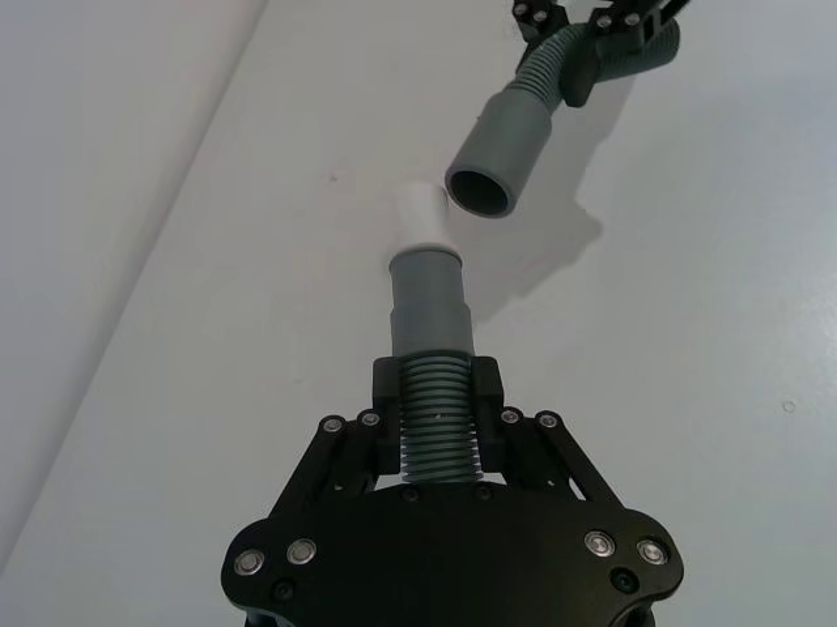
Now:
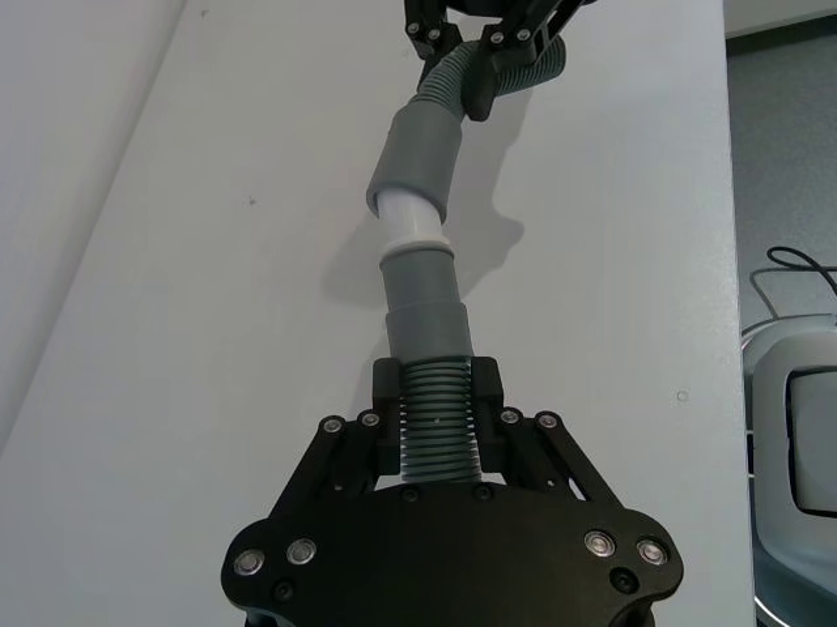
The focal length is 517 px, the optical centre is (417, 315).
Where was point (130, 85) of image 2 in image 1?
[221, 60]
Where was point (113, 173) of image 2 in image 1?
[202, 143]
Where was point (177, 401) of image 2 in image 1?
[257, 367]
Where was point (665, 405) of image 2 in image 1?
[768, 412]
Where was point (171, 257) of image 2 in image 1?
[256, 228]
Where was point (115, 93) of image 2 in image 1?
[207, 67]
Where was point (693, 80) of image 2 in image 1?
[817, 70]
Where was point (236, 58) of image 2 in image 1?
[325, 36]
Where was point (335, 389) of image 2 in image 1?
hidden
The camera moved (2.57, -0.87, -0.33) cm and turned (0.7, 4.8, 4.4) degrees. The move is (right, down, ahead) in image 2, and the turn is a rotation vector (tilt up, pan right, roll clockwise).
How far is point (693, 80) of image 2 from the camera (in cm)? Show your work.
Match in image 1: (817, 70)
Lens distortion: small
Corrected for the turn = (817, 70) rotated by (-0.7, -4.8, -4.4) degrees = (732, 65)
Shift in x = 732 - 693 = 39 px
Pixels from centre = 732 - 417 = 315 px
Depth = (focal length · move right - pixels from centre · move ahead) / shift = (517 · 2.57 - 315 · (-0.33)) / 39 = (1328.69 - (-103.95)) / 39 = 1432.64 / 39 = 36.7 cm
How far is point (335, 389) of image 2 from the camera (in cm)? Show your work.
Match in image 1: hidden, so can't triangulate
Depth ≈ 31.7 cm
